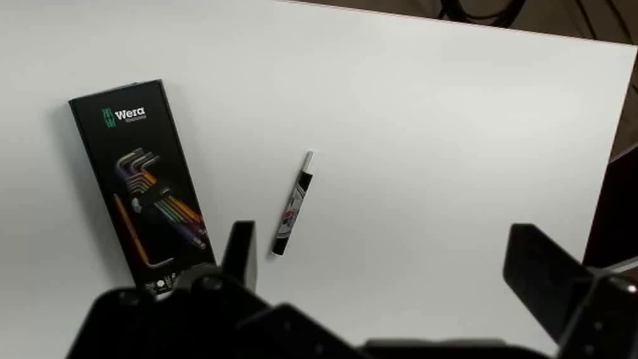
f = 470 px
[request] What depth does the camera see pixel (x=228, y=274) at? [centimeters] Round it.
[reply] Estimated at 12 centimeters.
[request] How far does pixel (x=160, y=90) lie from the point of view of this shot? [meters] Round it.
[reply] 0.50 meters, roughly.
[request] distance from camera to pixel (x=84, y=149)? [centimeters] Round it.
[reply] 52 centimeters from the camera.
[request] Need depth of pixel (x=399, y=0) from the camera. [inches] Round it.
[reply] It's 56 inches away.
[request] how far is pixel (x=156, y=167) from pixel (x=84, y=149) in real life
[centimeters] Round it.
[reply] 9 centimeters or so.
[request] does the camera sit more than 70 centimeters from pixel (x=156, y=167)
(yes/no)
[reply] No
